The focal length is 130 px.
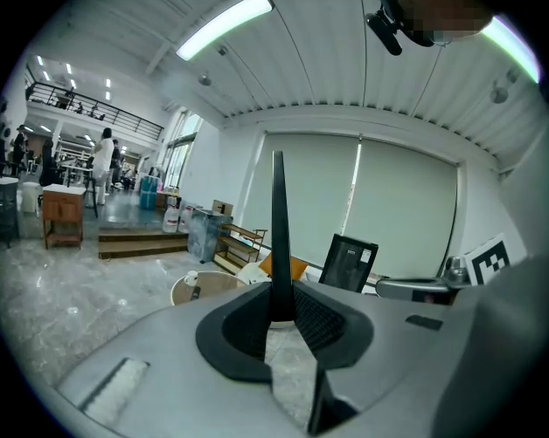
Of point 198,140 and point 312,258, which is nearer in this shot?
point 312,258

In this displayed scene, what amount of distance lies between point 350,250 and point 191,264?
2044mm

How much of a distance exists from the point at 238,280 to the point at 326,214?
144.2cm

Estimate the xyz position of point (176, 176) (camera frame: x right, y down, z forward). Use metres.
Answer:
(-3.487, -1.494, 3.963)

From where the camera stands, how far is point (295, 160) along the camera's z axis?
2053 millimetres

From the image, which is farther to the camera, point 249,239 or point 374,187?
point 249,239

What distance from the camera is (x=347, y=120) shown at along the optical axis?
1.528 metres

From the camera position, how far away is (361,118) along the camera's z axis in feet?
4.444

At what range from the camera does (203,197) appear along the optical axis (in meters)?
2.710

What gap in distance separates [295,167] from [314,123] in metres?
0.777

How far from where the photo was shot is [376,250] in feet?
2.904

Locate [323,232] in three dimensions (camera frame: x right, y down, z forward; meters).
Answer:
(0.705, 0.198, 1.846)

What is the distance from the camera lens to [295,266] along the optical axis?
1606 mm

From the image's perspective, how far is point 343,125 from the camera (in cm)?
157.6

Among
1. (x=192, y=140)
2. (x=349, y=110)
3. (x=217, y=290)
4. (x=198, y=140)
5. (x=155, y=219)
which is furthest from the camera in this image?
(x=192, y=140)

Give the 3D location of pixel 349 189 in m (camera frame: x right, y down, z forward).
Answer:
(1.058, -0.416, 1.697)

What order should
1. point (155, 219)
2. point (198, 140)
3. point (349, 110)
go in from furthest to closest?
point (198, 140)
point (155, 219)
point (349, 110)

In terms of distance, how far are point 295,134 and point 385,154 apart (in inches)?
58.90

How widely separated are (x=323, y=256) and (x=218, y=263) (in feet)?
5.251

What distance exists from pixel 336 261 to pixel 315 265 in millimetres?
934

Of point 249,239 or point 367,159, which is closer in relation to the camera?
point 367,159

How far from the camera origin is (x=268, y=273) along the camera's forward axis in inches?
63.59

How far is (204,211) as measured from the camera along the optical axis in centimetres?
189.7
